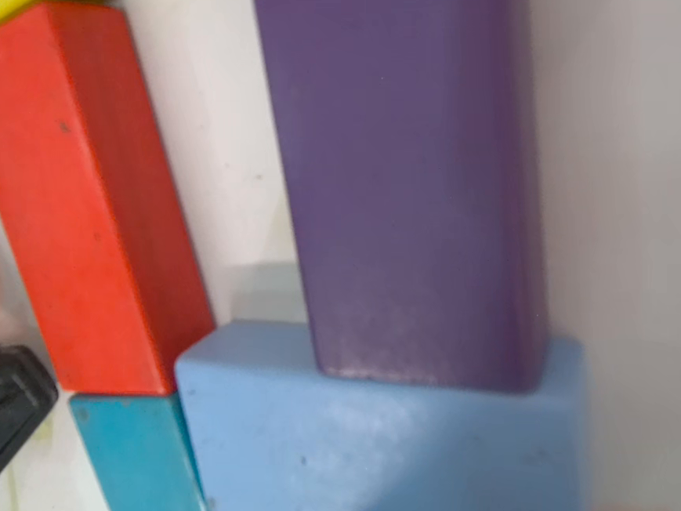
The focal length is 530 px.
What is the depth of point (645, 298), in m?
0.064
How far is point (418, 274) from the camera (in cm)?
6.0
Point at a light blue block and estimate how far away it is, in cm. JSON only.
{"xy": [436, 480], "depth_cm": 6.6}
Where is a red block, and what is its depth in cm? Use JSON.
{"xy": [49, 85], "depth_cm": 8.1}
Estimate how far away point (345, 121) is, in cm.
6.0
